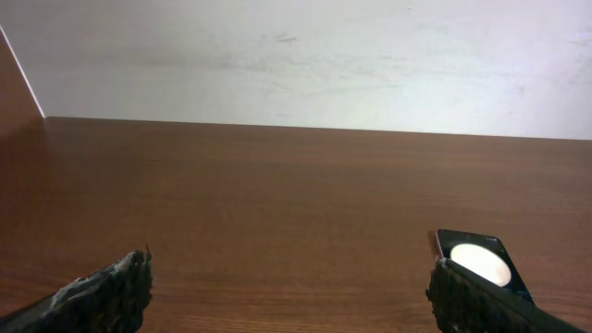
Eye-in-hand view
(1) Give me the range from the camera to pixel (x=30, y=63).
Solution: Looks like 58.3 cm.
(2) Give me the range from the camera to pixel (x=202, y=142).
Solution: Looks like 55.4 cm.
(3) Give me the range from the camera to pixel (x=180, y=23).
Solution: Looks like 53.6 cm.
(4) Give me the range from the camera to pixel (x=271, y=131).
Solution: Looks like 60.7 cm.
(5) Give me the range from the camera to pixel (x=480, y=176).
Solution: Looks like 48.3 cm.
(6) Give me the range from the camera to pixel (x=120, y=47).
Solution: Looks like 56.1 cm.
